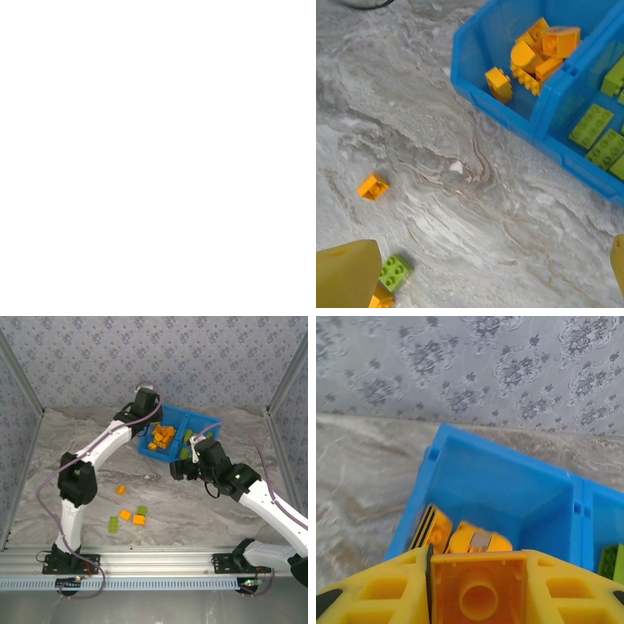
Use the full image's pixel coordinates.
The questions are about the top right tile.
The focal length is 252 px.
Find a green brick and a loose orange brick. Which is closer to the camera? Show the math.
Green brick: pixel (394, 269), depth ≈ 31.0 cm
Loose orange brick: pixel (372, 186), depth ≈ 35.6 cm
Depths: 31.0 < 35.6
Closer to the camera: green brick
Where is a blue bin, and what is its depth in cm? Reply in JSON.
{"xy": [479, 97], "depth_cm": 34.2}
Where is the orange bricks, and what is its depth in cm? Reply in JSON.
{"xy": [540, 48], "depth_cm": 38.3}
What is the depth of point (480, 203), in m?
0.343
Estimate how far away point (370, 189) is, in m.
0.357
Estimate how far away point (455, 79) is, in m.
0.354
